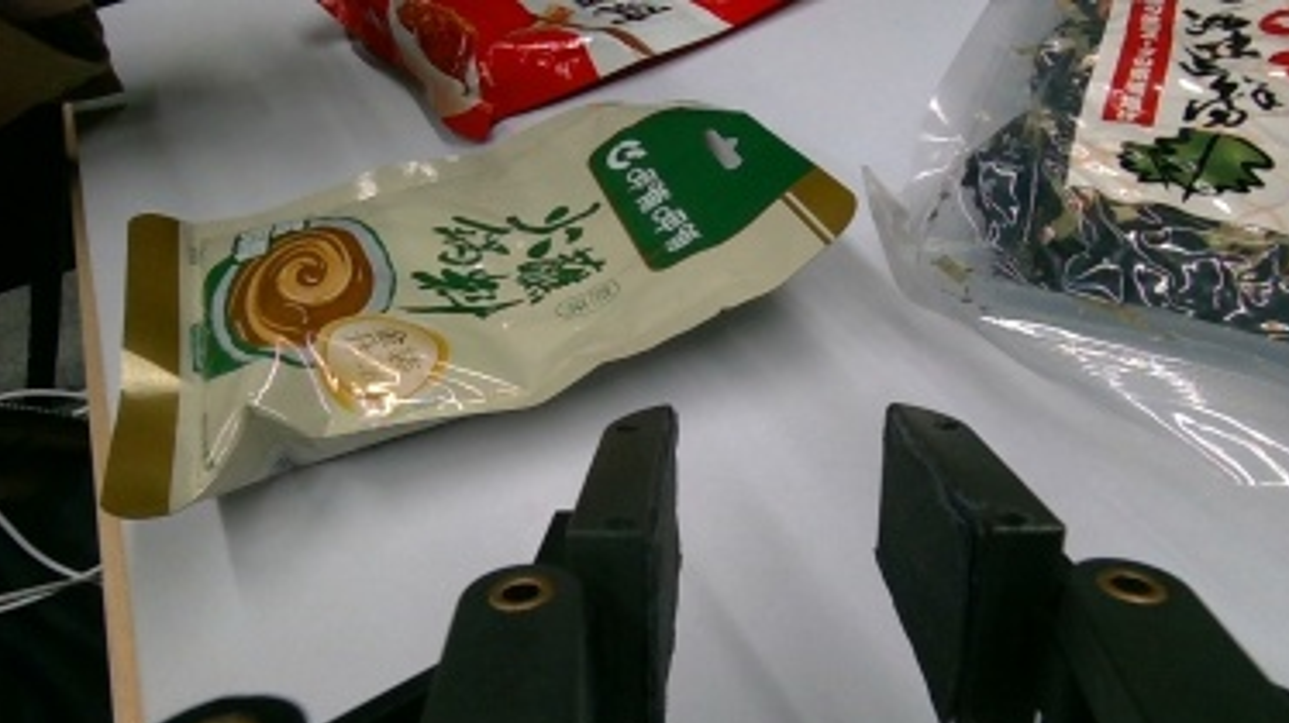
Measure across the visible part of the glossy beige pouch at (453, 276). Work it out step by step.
Physical size ≈ 17.4 cm
Opposite edges: (126, 373), (820, 169)
Size in pixels = √((820 - 126)² + (373 - 169)²) = 723 px
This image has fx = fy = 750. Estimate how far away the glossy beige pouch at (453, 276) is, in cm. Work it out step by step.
Depth = focal length · physical size / size in pixels = 750 · 17.4 / 723 = 18.0 cm
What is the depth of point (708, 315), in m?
0.170
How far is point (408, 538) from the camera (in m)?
0.165
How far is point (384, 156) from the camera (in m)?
0.260
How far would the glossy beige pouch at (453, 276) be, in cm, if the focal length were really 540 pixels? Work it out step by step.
Depth = focal length · physical size / size in pixels = 540 · 17.4 / 723 = 13.0 cm
